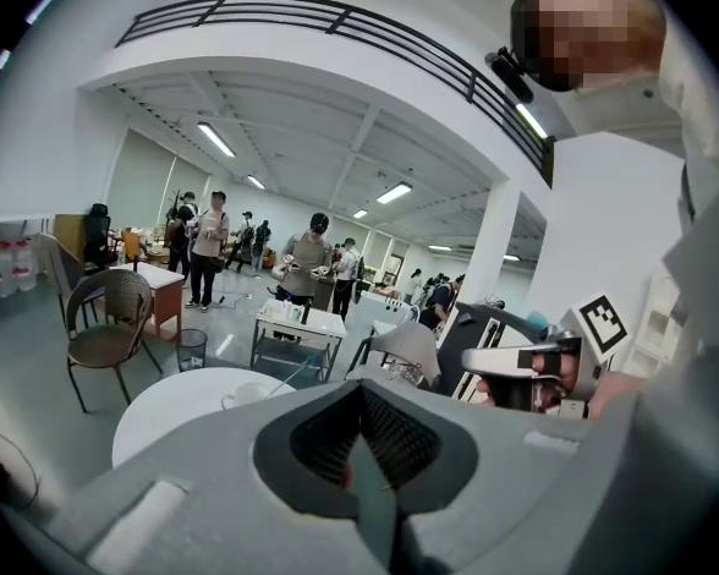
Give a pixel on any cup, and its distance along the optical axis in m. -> 246,395, 0.3 m
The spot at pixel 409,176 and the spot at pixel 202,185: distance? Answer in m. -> approximately 5.5 m
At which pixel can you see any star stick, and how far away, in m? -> I'd need a view that shows the star stick, and this one doesn't.
